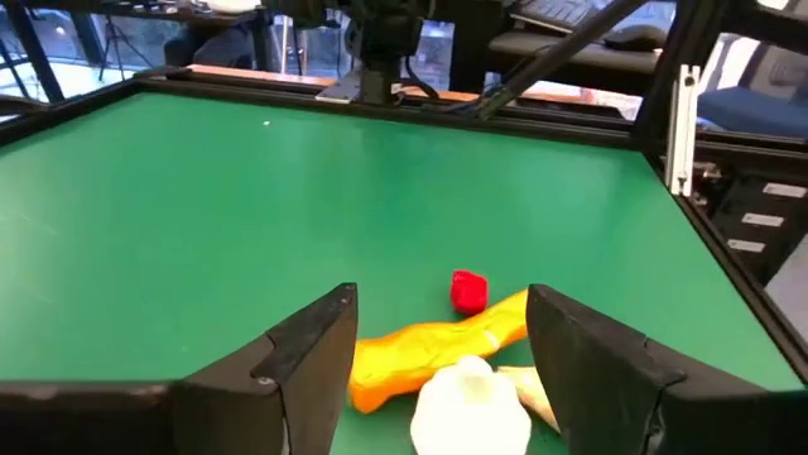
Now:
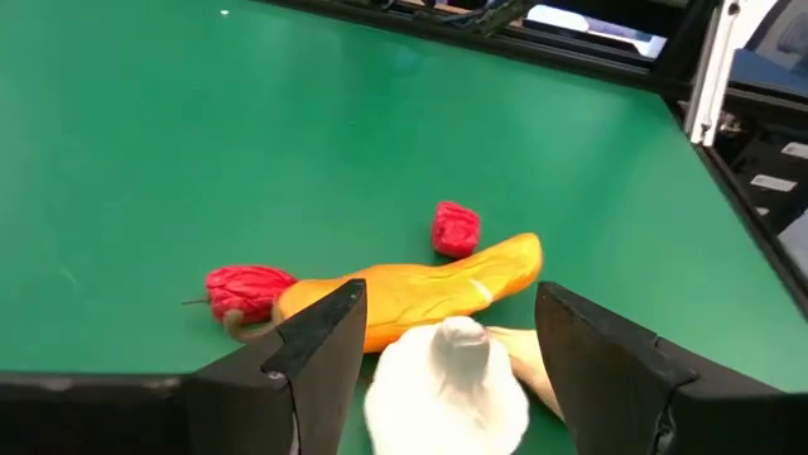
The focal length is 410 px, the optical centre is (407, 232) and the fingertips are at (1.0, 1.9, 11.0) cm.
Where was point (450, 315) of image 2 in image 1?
[465, 356]
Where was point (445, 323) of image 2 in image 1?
[460, 361]
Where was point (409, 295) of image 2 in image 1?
[435, 345]
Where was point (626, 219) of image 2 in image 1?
[616, 269]
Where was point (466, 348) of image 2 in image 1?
[476, 377]
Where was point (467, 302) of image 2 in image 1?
[481, 348]
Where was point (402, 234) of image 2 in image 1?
[424, 298]
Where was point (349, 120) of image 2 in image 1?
[374, 206]
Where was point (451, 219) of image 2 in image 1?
[464, 283]
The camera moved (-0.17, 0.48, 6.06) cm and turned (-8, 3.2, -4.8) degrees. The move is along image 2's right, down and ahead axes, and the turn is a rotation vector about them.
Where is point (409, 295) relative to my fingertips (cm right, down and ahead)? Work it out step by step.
Match in image 1: (435, 345)
Lens distortion: small
Corrected for the turn = (435, 345) rotated by (8, -3.2, 4.8) degrees = (405, 286)
Disparity in y = 286 - 295 = -9 px, too small to triangulate
Depth: about 15.9 cm
Right of the camera = (x - centre x) * depth / focal length = (409 - 407) * 15.9 / 410 = 0.1 cm
Down from the camera = (y - centre y) * depth / focal length = (295 - 232) * 15.9 / 410 = 2.4 cm
From the fingertips = (right, down, depth) - fingertips = (0.1, 2.4, 15.9) - (1.0, 1.9, 11.0) = (-0.9, 0.5, 4.9) cm
Between the fingers? no
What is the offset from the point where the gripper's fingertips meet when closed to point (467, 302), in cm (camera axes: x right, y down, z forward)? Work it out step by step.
Match in image 1: (481, 348)
Lens distortion: small, but there's too little parallax to triangulate reliably
Depth: about 16.5 cm
Right of the camera = (x - centre x) * depth / focal length = (467 - 407) * 16.5 / 410 = 2.4 cm
Down from the camera = (y - centre y) * depth / focal length = (302 - 232) * 16.5 / 410 = 2.8 cm
From the fingertips = (right, down, depth) - fingertips = (2.4, 2.8, 16.5) - (1.0, 1.9, 11.0) = (1.4, 0.9, 5.5) cm
Between the fingers? no
